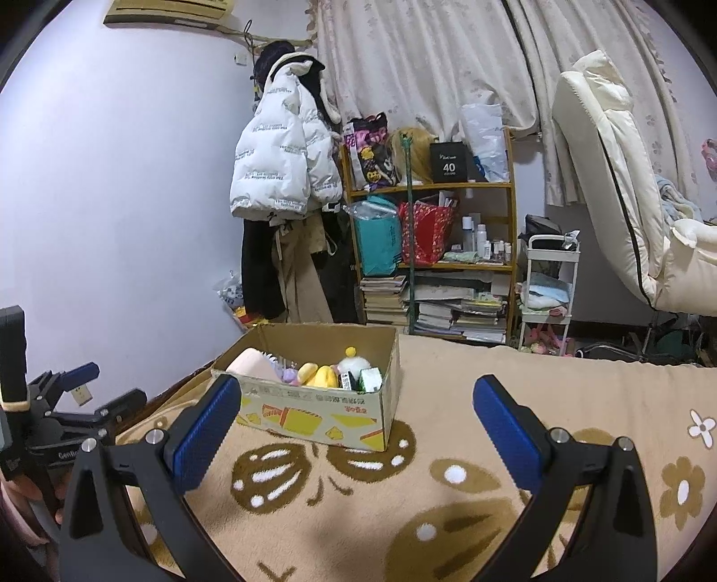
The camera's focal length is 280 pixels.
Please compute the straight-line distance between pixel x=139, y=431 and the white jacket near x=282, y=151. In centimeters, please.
94.1

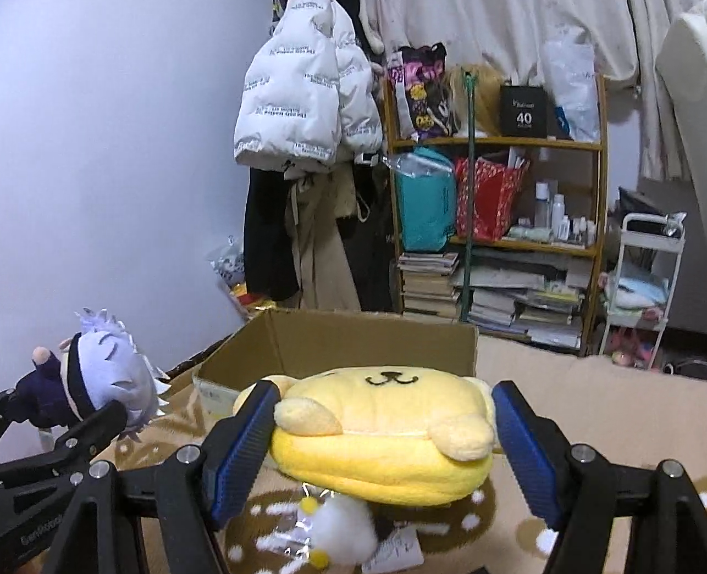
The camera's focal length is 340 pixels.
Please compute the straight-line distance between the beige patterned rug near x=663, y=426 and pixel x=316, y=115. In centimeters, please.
96.2

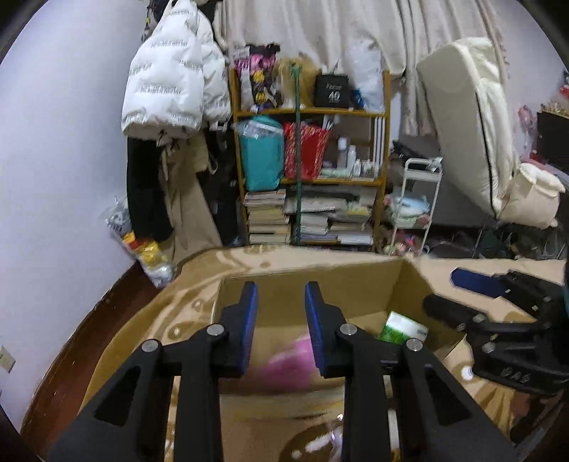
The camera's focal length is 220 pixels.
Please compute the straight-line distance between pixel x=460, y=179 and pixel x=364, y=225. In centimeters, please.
58.2

